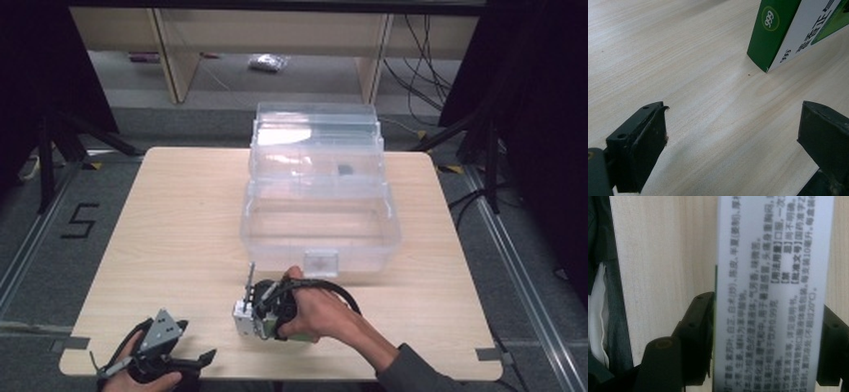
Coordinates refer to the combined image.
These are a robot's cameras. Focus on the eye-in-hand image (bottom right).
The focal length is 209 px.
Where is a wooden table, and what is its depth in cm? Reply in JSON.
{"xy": [661, 236], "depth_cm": 13.6}
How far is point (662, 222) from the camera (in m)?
0.134
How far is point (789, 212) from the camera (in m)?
0.058
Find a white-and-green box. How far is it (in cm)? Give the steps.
Position in the image: (773, 275)
Edges: (715, 291), (824, 295)
Apparent span = sqrt((824 - 715)^2 + (295 - 291)^2) = 109 px
Real span: about 3.3 cm
Depth = focal length * real span / apparent span = 209 * 3.3 / 109 = 6.3 cm
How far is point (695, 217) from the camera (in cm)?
13.5
